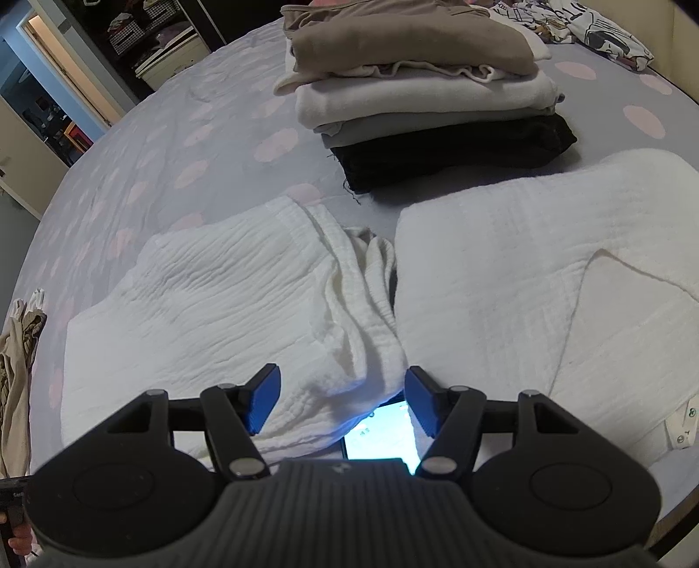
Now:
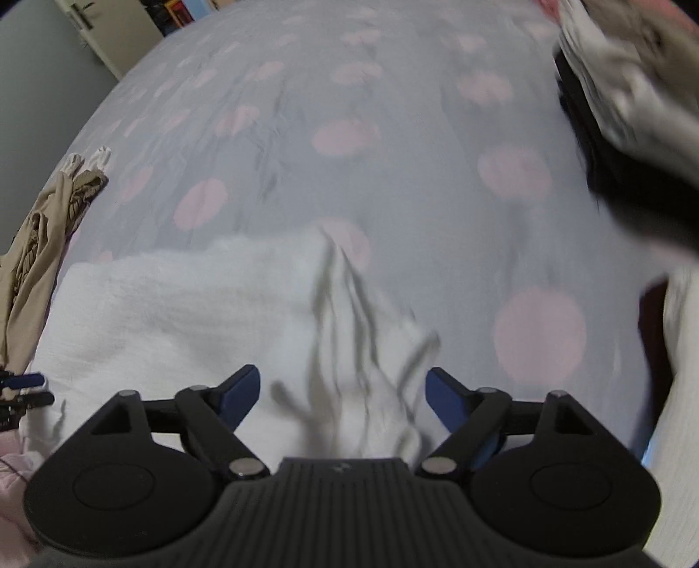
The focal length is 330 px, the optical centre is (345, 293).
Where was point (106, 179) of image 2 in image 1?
[45, 316]
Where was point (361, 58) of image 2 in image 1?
[195, 158]
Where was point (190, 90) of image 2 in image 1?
[89, 224]
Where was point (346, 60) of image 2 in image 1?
[185, 164]
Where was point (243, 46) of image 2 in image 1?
[120, 171]
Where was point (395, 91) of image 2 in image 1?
[214, 179]
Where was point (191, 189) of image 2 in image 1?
[99, 306]
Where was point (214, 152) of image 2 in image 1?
[109, 273]
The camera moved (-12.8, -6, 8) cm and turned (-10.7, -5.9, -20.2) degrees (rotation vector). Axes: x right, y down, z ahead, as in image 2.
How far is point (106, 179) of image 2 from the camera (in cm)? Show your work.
In image 1: (45, 316)
Lens distortion: too large to triangulate
Estimated depth ≈ 45.6 cm
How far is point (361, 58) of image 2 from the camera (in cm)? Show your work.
In image 1: (195, 158)
Lens distortion: too large to triangulate
Estimated depth ≈ 39.6 cm
